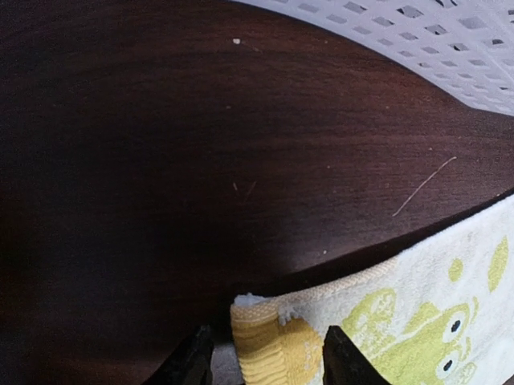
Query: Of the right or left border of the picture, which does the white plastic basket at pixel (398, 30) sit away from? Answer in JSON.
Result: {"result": "left"}
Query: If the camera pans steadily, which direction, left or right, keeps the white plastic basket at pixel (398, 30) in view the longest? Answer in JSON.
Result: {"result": "right"}
